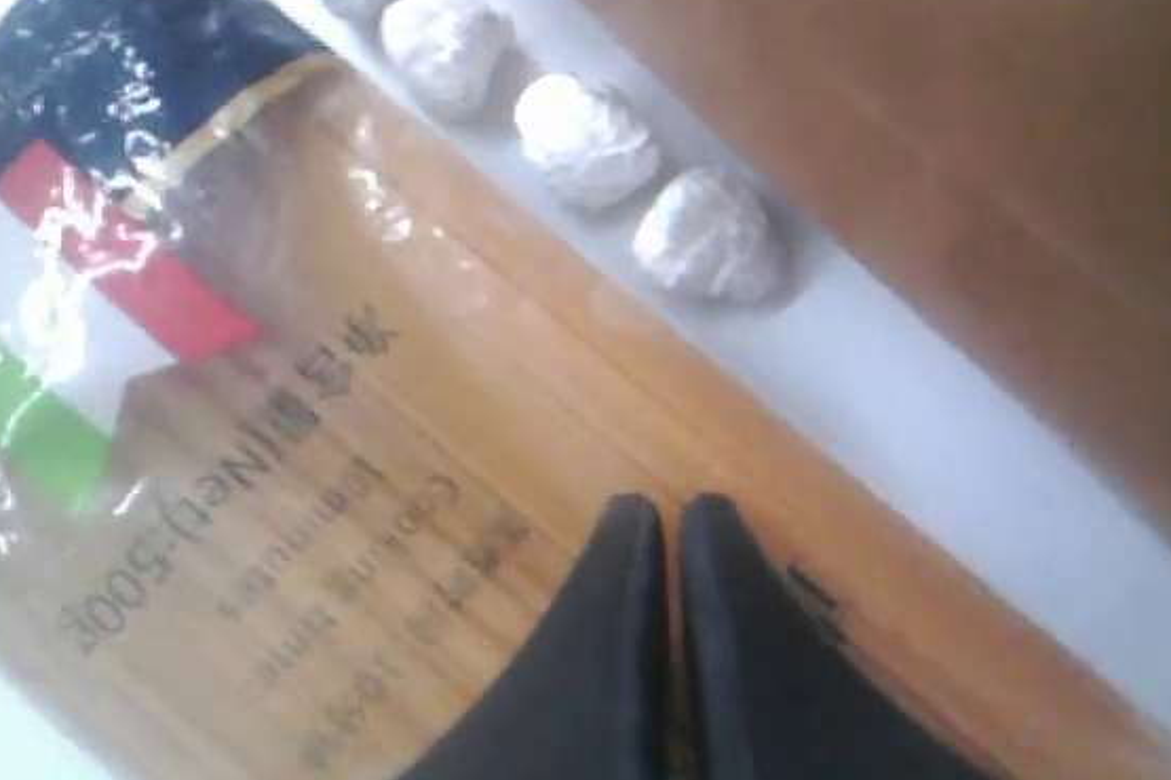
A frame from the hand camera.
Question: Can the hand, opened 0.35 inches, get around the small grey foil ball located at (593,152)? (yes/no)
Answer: No

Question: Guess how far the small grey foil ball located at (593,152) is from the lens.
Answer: 5.5 inches

